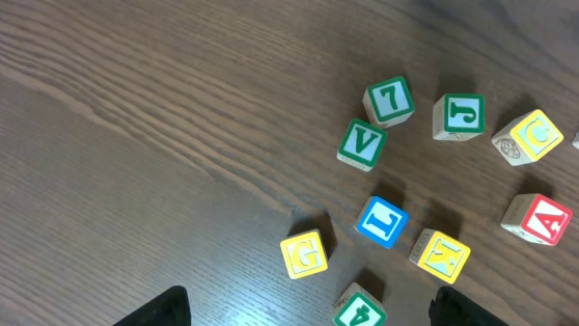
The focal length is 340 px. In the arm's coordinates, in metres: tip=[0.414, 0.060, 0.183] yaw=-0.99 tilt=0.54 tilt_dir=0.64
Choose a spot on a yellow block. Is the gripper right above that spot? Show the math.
Yellow block: pixel (303, 253)
Where the gripper would land: (313, 250)
Error right in the picture ≈ -0.008 m
Error up in the picture ≈ -0.003 m
Picture right, in the arm's axes = (cos(yaw), sin(yaw)) = (cos(-0.99), sin(-0.99)) = (0.549, -0.836)
Picture up, in the arm's axes = (-sin(yaw), cos(yaw)) = (0.836, 0.549)
Move = error right × picture right + error up × picture up = -0.008 × (0.549, -0.836) + (-0.003) × (0.836, 0.549) = (-0.007, 0.005) m
Target = tip + move = (0.414, 0.060) + (-0.007, 0.005) = (0.407, 0.065) m
Distance to move = √((-0.007)² + 0.005²) = 0.009 m
Lined up (within 0.02 m)? 0.009 < 0.02, so yes
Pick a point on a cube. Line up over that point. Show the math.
Cube: pixel (386, 99)
Where the gripper would land: (313, 250)
Error right in the picture ≈ 0.055 m
Error up in the picture ≈ 0.115 m
Picture right, in the arm's axes = (cos(yaw), sin(yaw)) = (cos(-0.99), sin(-0.99)) = (0.549, -0.836)
Picture up, in the arm's axes = (-sin(yaw), cos(yaw)) = (0.836, 0.549)
Move = error right × picture right + error up × picture up = 0.055 × (0.549, -0.836) + 0.115 × (0.836, 0.549) = (0.126, 0.017) m
Target = tip + move = (0.414, 0.060) + (0.126, 0.017) = (0.540, 0.077) m
Distance to move = √(0.126² + 0.017²) = 0.127 m
Lined up before the move (within 0.02 m)? 0.127 ≥ 0.02, so no
